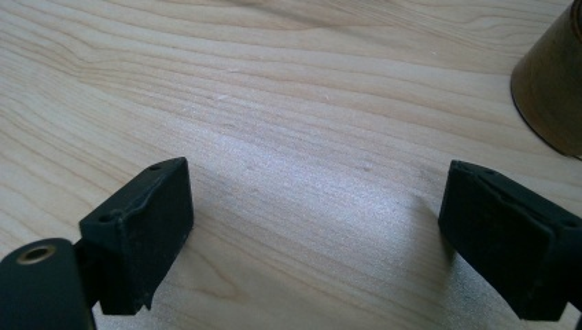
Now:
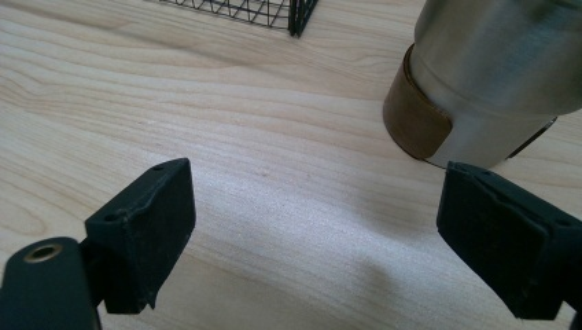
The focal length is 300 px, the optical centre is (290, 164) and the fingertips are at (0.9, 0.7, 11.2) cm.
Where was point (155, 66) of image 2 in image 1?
[220, 28]
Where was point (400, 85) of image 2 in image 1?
[559, 55]
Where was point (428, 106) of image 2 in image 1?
out of view
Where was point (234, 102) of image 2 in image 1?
[319, 74]
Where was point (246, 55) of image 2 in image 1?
[328, 15]
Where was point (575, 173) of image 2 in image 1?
out of view
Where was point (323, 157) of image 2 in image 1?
[438, 148]
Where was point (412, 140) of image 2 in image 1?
[566, 131]
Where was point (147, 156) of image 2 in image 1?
[219, 139]
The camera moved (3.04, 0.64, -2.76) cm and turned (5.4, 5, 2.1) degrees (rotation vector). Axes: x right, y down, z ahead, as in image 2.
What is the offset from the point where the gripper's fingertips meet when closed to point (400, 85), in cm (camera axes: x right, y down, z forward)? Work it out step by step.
Match in image 1: (559, 55)
Lens distortion: small
Corrected for the turn = (559, 55) rotated by (-5.4, -5, -2.1) degrees = (505, 84)
Shift in x = 505 - 400 = 105 px
Pixels from centre = 505 - 290 = 215 px
Depth = (focal length * move right - pixels from centre * move ahead) / shift = (300 * 3.04 - 215 * (-2.76)) / 105 = (912 - (-593.4)) / 105 = 1505.4 / 105 = 14.3 cm
Right of the camera = (x - centre x) * depth / focal length = (400 - 290) * 14.3 / 300 = 5.2 cm
Down from the camera = (y - centre y) * depth / focal length = (85 - 164) * 14.3 / 300 = -3.8 cm
Offset = (right, down, depth) - fingertips = (5.2, -3.8, 14.3) - (0.9, 0.7, 11.2) = (4.3, -4.5, 3.1) cm
Between the fingers? no
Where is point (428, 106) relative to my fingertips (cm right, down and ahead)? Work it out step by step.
Match in image 1: out of view, so can't triangulate
Depth ≈ 12.5 cm
Right of the camera = (x - centre x) * depth / focal length = (428 - 290) * 12.5 / 300 = 5.8 cm
Down from the camera = (y - centre y) * depth / focal length = (106 - 164) * 12.5 / 300 = -2.4 cm
Offset = (right, down, depth) - fingertips = (5.8, -2.4, 12.5) - (0.9, 0.7, 11.2) = (4.9, -3.1, 1.3) cm
Between the fingers? no
